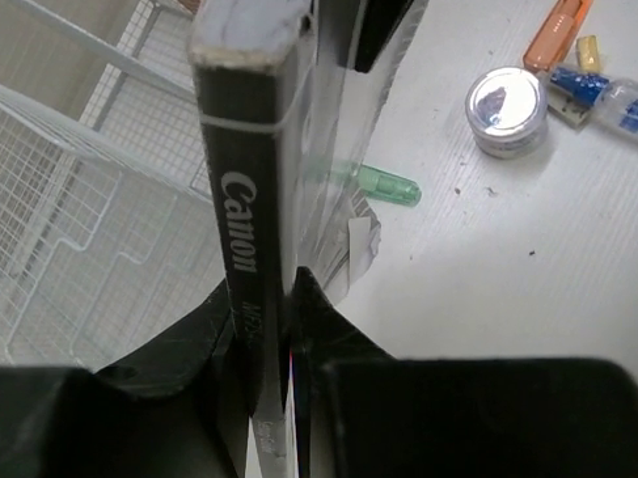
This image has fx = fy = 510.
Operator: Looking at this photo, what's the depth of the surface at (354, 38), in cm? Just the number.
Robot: 12.4
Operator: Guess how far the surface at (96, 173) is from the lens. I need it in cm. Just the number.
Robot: 62.7
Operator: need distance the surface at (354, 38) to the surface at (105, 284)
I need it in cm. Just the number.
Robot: 54.3
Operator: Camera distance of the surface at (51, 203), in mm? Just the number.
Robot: 641
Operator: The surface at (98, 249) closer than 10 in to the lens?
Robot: nope
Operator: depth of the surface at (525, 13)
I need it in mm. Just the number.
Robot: 454
